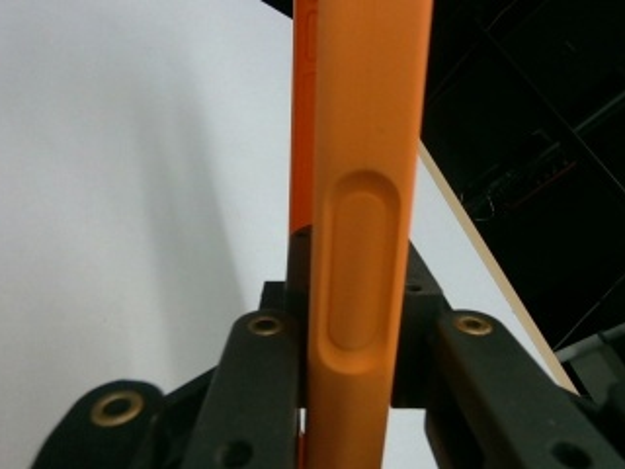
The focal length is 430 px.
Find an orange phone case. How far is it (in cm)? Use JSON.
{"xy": [372, 34], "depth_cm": 4.8}
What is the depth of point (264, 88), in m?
0.364
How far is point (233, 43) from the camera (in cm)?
37.9
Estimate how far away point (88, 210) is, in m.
0.187
